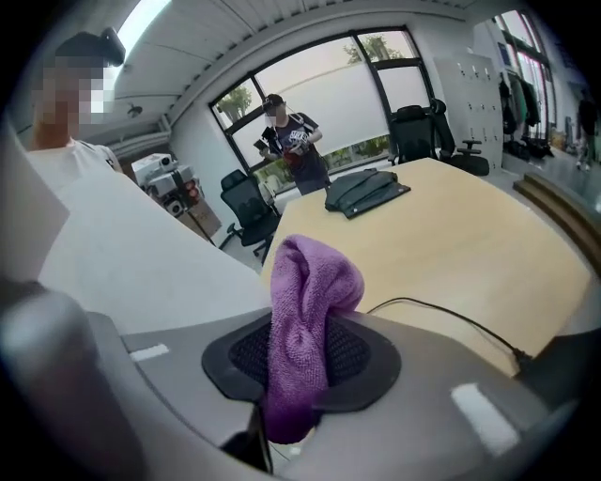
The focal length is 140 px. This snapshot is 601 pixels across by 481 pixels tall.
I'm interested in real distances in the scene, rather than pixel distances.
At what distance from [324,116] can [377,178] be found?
1998mm

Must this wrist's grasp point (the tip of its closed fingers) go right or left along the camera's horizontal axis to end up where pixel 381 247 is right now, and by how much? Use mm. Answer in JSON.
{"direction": "right", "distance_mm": 223}

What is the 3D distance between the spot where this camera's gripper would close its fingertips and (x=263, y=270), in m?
0.42

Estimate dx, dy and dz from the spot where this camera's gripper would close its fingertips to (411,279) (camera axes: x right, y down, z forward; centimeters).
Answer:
(24.1, 3.8, 14.7)

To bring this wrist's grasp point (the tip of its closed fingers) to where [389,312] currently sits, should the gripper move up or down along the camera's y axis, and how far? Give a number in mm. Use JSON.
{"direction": "down", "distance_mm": 92}

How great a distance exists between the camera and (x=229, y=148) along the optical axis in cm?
215.1

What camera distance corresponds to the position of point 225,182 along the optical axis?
1.64 meters

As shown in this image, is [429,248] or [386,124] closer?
[429,248]

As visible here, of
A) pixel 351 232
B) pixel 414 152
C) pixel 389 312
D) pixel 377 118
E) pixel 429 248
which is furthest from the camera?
pixel 377 118

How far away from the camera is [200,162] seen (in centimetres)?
217.7

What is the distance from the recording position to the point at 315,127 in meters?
1.16

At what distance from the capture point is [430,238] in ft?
0.98

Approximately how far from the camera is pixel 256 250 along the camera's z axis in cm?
196.0

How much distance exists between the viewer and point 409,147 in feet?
4.17

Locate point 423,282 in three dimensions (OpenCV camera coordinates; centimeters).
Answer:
(25.2, 9.5, 23.7)

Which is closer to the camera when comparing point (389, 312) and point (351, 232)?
point (389, 312)

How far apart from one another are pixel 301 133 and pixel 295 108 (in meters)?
1.24

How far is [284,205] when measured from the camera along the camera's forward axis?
8.370ft

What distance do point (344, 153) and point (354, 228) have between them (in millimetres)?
2245

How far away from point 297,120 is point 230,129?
1.76 m

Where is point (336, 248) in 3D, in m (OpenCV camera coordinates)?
(0.106, 0.035, 0.429)

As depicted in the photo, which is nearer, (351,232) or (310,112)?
(351,232)

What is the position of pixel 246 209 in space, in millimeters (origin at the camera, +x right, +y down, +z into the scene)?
(-756, -380, 1834)

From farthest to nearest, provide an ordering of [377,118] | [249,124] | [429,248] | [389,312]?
[249,124] > [377,118] > [429,248] > [389,312]

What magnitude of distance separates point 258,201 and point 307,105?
1674 millimetres

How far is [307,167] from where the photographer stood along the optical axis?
4.139 ft

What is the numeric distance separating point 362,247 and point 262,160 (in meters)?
2.62
